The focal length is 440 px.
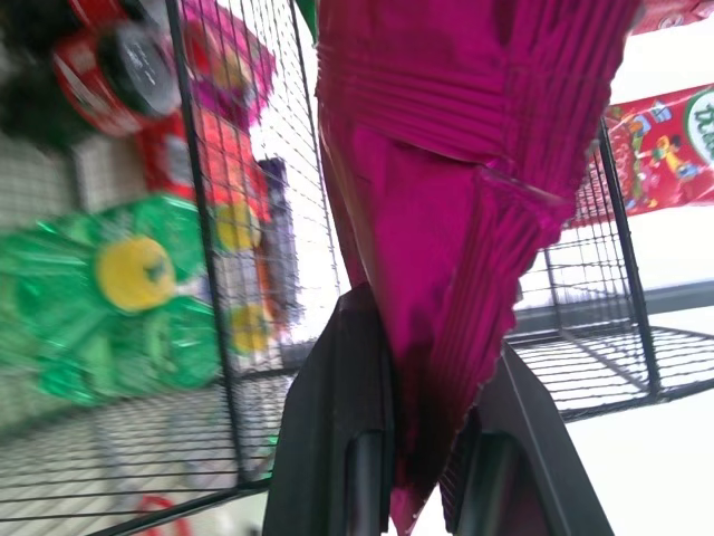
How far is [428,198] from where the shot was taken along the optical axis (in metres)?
0.065

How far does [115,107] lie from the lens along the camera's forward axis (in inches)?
11.32

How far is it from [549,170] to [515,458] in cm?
4.0

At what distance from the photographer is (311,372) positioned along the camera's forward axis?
0.066 metres

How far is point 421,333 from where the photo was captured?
65 mm

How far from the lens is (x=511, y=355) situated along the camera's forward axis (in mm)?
68

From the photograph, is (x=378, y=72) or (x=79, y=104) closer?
(x=378, y=72)

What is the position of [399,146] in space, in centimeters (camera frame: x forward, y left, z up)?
(6.8, -0.7, 1.8)

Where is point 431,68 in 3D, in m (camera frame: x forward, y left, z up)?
(0.062, -0.011, 0.028)

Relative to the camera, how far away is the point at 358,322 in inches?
2.85

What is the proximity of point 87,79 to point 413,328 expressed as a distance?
30.1 cm

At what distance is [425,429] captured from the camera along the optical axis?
69mm

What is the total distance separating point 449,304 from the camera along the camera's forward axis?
0.206ft

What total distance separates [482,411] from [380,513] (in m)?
0.021

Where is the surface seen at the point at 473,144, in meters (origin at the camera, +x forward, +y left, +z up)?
(0.061, -0.017, 0.017)

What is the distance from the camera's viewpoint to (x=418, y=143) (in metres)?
0.066

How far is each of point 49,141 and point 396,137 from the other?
1.054 feet
